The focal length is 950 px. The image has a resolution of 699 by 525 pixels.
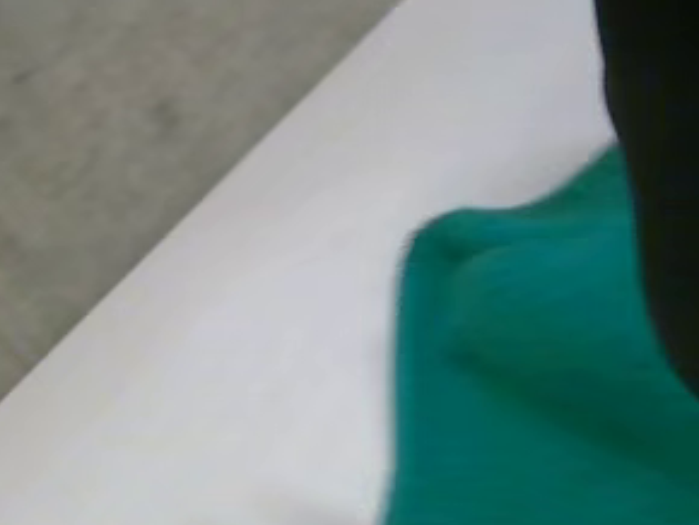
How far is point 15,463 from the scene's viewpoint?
0.57 meters

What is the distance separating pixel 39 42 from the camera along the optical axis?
0.69m

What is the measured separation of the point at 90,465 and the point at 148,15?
1.273ft

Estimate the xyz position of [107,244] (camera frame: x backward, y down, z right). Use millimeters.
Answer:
(-729, -14, -191)

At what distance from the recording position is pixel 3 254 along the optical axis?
67.7cm

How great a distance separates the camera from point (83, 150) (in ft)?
2.35

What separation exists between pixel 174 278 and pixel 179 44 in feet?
0.69

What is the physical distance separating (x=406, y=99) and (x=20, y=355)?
0.34 m

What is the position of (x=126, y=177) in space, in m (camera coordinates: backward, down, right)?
(-0.737, -0.068, -0.177)

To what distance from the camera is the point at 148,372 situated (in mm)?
572

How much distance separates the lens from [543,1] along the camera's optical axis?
66.9 centimetres

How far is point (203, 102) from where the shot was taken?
2.552 feet

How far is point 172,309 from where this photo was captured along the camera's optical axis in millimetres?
629

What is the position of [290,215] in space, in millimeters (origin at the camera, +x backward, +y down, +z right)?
(-636, -31, -41)

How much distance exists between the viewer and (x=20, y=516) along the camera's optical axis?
51.7 centimetres
